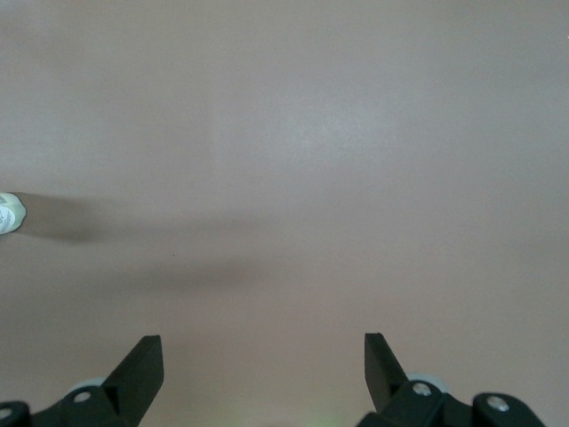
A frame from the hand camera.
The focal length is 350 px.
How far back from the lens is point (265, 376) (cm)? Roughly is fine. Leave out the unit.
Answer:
69
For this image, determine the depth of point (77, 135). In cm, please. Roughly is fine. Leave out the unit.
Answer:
60
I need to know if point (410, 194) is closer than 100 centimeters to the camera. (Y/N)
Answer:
Y.
